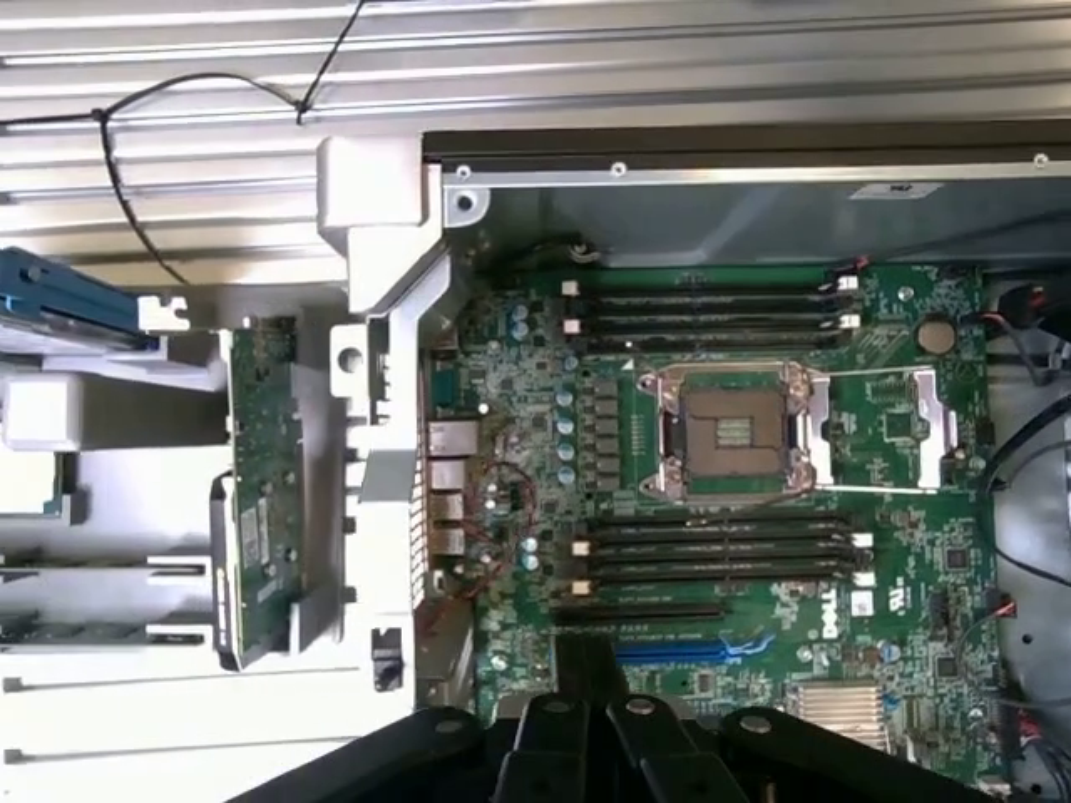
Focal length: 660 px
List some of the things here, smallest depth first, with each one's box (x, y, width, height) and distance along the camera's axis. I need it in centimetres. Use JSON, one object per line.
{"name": "blue plastic part", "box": [0, 248, 156, 100], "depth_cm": 25.5}
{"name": "black cable", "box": [977, 395, 94, 192], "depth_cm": 30.2}
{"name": "green expansion card", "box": [213, 320, 92, 351], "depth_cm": 30.6}
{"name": "black cable", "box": [489, 233, 113, 38], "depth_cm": 32.8}
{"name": "blue plastic part", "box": [614, 636, 159, 30], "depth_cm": 34.7}
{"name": "silver heat sink", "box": [795, 681, 94, 70], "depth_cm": 35.0}
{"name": "green expansion card", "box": [430, 264, 572, 519], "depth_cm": 35.7}
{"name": "black cable", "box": [981, 313, 72, 73], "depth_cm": 36.8}
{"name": "black cable", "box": [0, 72, 300, 212], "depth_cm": 38.0}

